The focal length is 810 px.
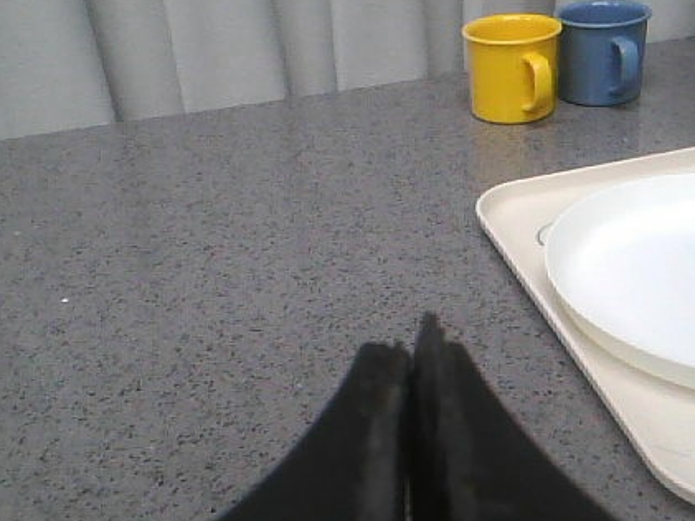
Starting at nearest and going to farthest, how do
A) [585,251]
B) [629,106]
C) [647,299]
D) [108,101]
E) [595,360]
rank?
1. [595,360]
2. [647,299]
3. [585,251]
4. [629,106]
5. [108,101]

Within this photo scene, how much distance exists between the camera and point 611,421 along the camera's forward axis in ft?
1.09

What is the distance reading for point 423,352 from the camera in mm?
117

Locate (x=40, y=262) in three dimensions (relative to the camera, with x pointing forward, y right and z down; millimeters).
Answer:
(505, -182, 1)

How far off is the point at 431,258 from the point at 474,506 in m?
0.39

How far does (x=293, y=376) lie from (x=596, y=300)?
0.15 metres

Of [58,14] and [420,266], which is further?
[58,14]

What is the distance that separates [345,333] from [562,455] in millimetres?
128

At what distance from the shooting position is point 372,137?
626 mm

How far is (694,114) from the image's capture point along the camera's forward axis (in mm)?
599

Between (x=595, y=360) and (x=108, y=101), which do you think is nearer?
(x=595, y=360)

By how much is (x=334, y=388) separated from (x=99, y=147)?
38.1cm

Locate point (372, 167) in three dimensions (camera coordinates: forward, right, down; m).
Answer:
(0.576, 0.018, -0.067)

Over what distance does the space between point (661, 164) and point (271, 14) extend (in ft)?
1.16

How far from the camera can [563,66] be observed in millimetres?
634

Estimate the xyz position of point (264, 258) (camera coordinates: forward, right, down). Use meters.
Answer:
(0.480, -0.048, -0.002)

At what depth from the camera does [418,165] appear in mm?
571

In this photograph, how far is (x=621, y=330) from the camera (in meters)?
0.38

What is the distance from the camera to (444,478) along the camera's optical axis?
85 millimetres

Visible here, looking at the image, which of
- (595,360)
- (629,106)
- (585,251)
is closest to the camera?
(595,360)

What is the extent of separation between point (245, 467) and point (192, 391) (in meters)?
0.06

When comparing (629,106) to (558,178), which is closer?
(558,178)

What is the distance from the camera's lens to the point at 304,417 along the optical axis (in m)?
0.35
